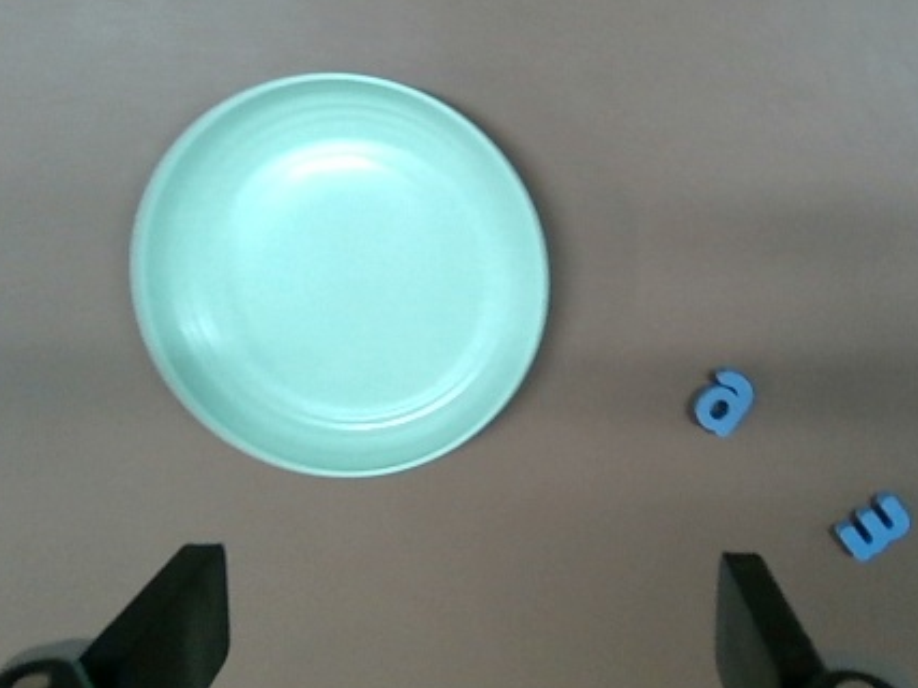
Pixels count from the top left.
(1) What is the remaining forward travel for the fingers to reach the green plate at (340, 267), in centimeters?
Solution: 26.2 cm
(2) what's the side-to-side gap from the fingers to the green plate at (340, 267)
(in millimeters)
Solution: left: 84 mm
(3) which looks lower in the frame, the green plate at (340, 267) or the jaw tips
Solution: the jaw tips
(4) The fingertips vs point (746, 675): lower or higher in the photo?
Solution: higher
